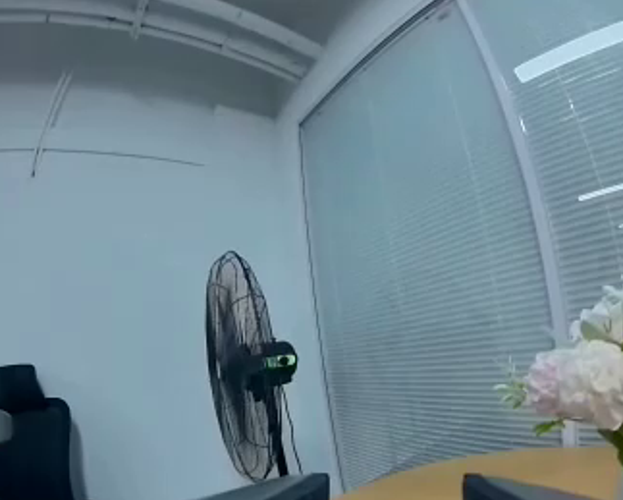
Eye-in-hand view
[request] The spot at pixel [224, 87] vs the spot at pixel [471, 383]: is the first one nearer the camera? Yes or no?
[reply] no
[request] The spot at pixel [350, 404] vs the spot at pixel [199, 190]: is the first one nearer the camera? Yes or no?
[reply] yes
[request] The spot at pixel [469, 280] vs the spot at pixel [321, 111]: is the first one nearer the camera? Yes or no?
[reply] yes
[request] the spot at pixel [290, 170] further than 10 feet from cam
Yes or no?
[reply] no
